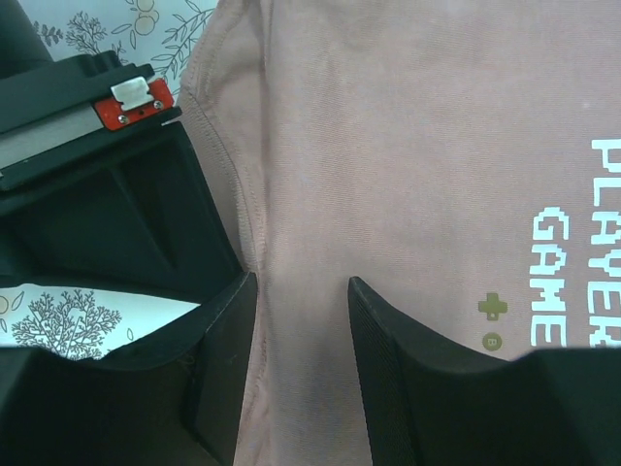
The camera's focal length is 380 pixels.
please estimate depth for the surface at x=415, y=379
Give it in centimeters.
approx. 5.8 cm
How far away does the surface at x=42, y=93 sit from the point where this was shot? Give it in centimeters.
approx. 8.9 cm
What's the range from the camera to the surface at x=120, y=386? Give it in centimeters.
approx. 4.4 cm
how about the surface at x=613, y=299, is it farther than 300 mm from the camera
no
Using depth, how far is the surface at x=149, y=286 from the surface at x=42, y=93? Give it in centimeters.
approx. 7.0 cm
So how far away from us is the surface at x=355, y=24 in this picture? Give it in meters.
approx. 0.153 m
